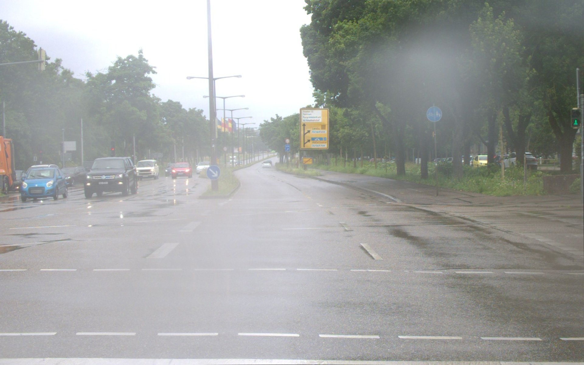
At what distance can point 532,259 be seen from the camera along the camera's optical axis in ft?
51.5

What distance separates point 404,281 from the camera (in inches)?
512

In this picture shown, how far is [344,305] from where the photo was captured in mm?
11080

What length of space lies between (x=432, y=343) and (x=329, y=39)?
59.5m

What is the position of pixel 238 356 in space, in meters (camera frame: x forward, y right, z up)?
(8.10, -0.40, -1.37)

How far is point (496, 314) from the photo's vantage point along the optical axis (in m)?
10.7

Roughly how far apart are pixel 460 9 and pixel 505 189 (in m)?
9.32

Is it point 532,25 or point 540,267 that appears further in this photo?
point 532,25

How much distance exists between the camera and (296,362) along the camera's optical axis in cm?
796

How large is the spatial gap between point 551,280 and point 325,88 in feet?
182

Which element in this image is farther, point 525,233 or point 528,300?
point 525,233

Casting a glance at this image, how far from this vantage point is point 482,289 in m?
12.7

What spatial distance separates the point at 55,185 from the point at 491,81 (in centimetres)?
1960

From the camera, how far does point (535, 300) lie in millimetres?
11721

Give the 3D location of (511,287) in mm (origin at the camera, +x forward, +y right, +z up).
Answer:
(12721, 2697, -1314)

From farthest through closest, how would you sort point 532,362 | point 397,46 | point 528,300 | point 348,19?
1. point 348,19
2. point 397,46
3. point 528,300
4. point 532,362

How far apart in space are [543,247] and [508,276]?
4092 millimetres

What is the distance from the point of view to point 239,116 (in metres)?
41.8

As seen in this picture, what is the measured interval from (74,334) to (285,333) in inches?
72.4

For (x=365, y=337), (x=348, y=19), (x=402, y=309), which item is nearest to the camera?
(x=365, y=337)

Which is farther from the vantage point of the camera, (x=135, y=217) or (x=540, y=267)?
(x=135, y=217)

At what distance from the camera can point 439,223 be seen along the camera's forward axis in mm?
23357

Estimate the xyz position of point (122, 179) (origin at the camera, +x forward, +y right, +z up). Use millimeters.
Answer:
(46866, -7534, -32)
